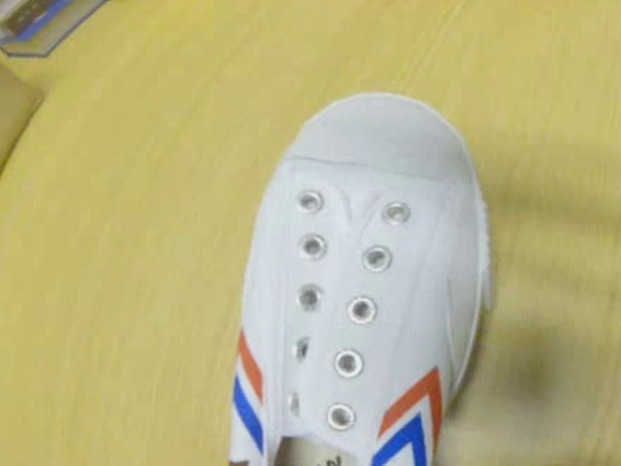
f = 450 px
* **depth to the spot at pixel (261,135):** 23.1 cm
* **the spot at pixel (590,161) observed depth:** 16.5 cm
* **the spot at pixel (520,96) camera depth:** 19.2 cm
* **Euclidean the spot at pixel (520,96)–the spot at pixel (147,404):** 23.1 cm
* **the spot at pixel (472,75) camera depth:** 20.7 cm
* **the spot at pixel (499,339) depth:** 14.2 cm
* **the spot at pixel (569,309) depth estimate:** 13.9 cm
